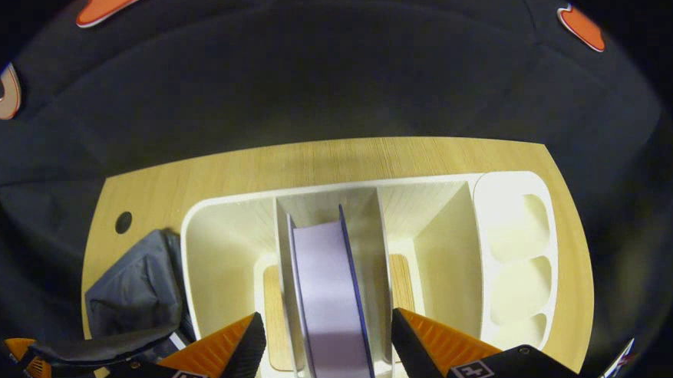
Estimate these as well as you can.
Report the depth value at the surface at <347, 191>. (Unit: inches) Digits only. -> 7.3
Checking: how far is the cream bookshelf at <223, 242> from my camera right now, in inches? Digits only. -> 9.4
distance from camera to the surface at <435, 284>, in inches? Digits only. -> 10.6
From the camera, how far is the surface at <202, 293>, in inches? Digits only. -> 7.1
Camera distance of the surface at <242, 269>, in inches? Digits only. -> 11.3
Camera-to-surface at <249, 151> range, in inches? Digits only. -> 17.6
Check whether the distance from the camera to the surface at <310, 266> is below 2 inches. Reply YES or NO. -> NO
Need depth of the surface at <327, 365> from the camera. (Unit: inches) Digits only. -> 3.2
